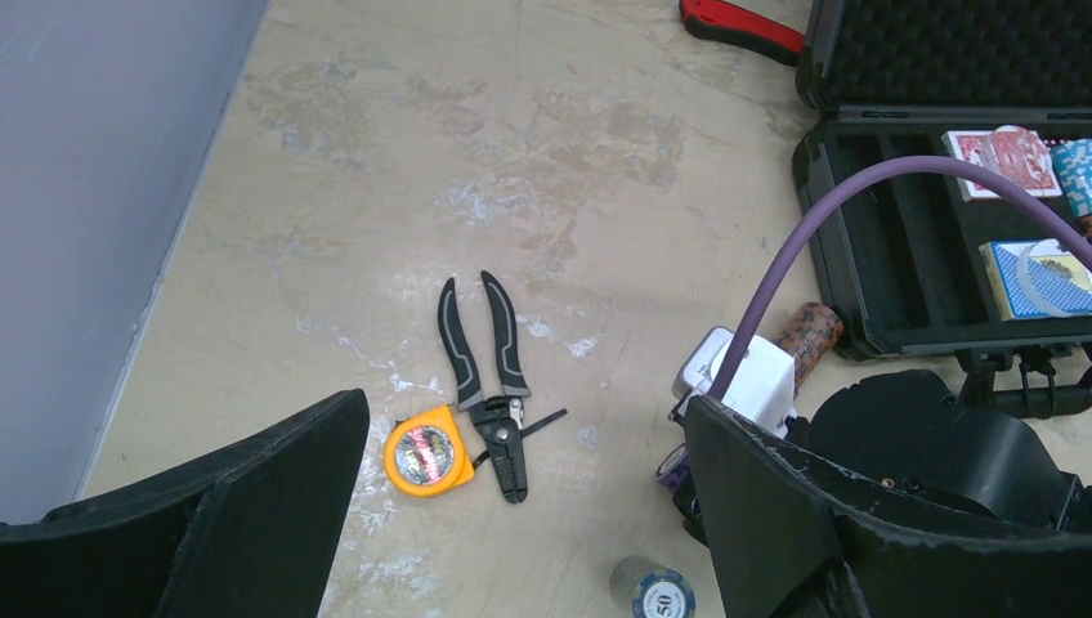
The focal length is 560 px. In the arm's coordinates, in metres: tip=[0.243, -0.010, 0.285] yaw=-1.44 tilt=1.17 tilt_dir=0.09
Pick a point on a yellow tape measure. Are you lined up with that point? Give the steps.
Yellow tape measure: at (426, 462)
Spot straight below the gripper: (500, 463)
Gap right in the image ≈ -0.052 m
Gap up in the image ≈ -0.001 m
Image right, in the arm's axes = (cos(yaw), sin(yaw)) = (cos(-1.44), sin(-1.44)) = (0.130, -0.991)
Image up, in the arm's axes = (-sin(yaw), cos(yaw)) = (0.991, 0.130)
Move = gap right * image right + gap up * image up = -0.052 * (0.130, -0.991) + (-0.001) * (0.991, 0.130) = (-0.008, 0.051) m
Goal = tip + move = (0.243, -0.010) + (-0.008, 0.051) = (0.235, 0.041) m
Length of the move = sqrt((-0.008)^2 + 0.051^2) = 0.052 m
Lined up (within 0.02 m)? 0.052 >= 0.02, so no
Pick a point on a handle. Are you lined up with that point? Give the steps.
Handle: at (513, 385)
Spot straight below the gripper: (500, 463)
Gap right in the image ≈ 0.007 m
Gap up in the image ≈ 0.057 m
Image right, in the arm's axes = (cos(yaw), sin(yaw)) = (cos(-1.44), sin(-1.44)) = (0.130, -0.991)
Image up, in the arm's axes = (-sin(yaw), cos(yaw)) = (0.991, 0.130)
Move = gap right * image right + gap up * image up = 0.007 * (0.130, -0.991) + 0.057 * (0.991, 0.130) = (0.057, 0.000) m
Goal = tip + move = (0.243, -0.010) + (0.057, 0.000) = (0.300, -0.010) m
Length of the move = sqrt(0.057^2 + 0.000^2) = 0.057 m
Lined up (within 0.02 m)? 0.057 >= 0.02, so no
